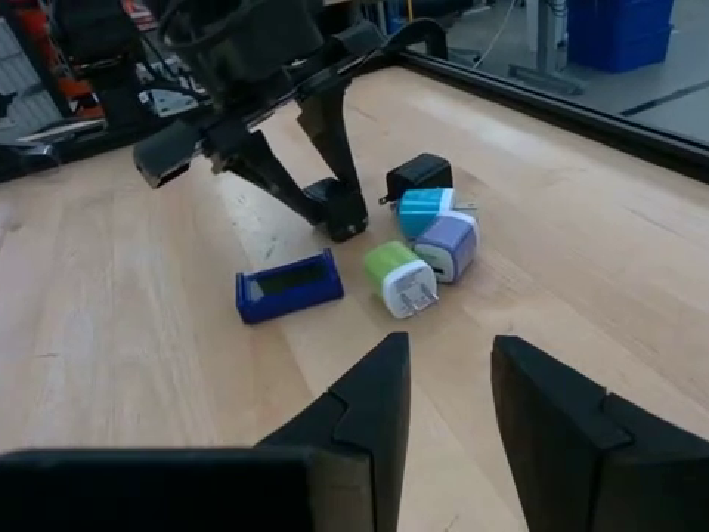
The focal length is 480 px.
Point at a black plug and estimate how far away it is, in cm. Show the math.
Location: (424, 172)
Edges: (387, 183), (450, 167)
Span in pixels = √((450 − 387)² + (183 − 167)²) = 65 px
Real span ≈ 4.7 cm
Depth = focal length × real span / span in pixels = 480 × 4.7 / 65 = 34.7 cm
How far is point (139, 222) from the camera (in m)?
0.418
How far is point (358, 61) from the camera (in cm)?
32.4
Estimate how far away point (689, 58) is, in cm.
303.6
